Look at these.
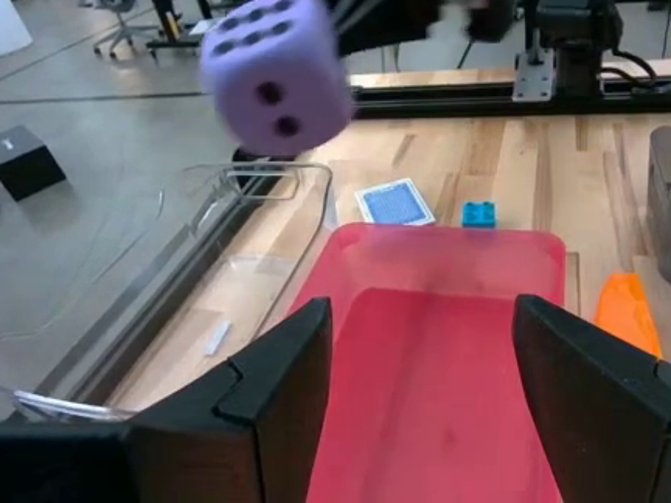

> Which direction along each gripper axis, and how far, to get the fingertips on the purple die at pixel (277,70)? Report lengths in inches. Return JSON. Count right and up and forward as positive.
{"right_in": -2.8, "up_in": 1.6, "forward_in": 8.5}
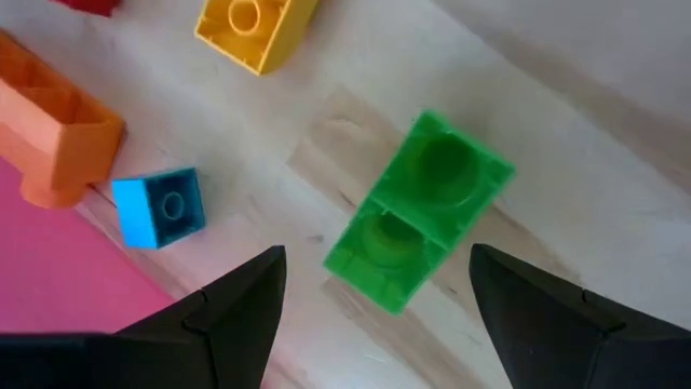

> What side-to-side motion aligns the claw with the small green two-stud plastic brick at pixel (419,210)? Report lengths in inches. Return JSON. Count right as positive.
{"right_in": 0.5}
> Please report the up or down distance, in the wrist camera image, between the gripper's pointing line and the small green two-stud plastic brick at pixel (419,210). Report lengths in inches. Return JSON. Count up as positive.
{"up_in": 0.5}
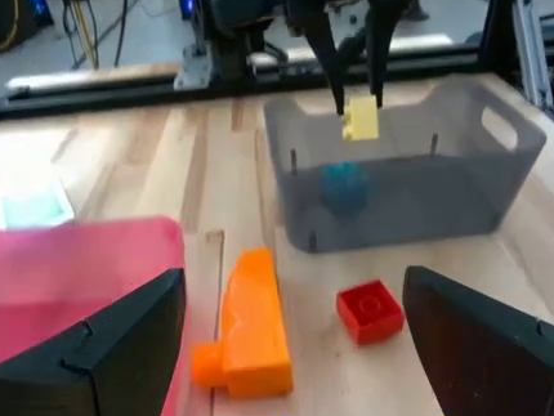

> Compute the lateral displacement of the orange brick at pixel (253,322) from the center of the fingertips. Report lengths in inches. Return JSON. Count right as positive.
{"right_in": -0.6}
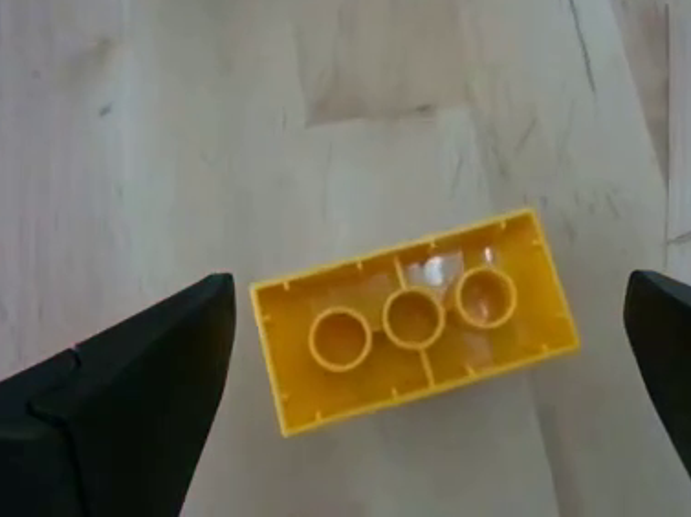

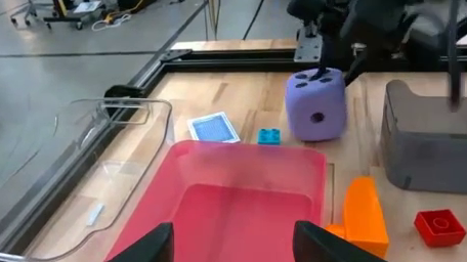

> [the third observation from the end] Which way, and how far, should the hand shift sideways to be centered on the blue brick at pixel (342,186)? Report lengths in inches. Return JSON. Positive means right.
{"right_in": 1.8}
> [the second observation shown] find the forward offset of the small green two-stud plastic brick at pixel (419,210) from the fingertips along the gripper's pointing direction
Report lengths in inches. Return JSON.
{"result_in": 0.2}
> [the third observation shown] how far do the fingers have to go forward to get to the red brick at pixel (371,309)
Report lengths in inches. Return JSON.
{"result_in": 5.2}
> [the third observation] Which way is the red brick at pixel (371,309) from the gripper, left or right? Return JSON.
{"result": "right"}
